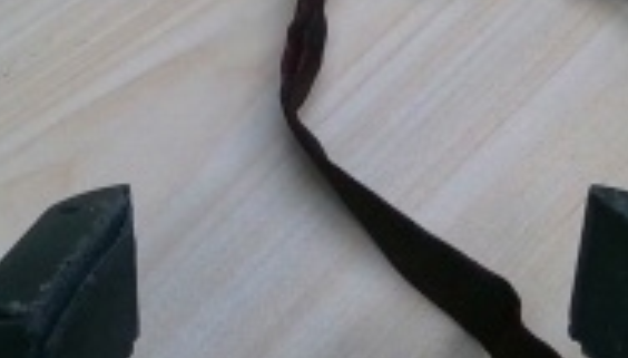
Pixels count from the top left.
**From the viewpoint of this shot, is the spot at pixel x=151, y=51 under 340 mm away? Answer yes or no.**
Yes.

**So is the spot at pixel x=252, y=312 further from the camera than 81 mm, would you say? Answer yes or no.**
Yes.

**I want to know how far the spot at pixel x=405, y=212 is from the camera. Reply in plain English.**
Close to 159 mm.

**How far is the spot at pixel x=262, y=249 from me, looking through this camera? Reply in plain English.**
Around 154 mm.

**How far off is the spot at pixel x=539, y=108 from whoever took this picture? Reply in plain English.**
About 173 mm.

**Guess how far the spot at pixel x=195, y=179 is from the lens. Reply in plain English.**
Looks like 162 mm.

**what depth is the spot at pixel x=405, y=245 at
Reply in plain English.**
Looks like 150 mm.

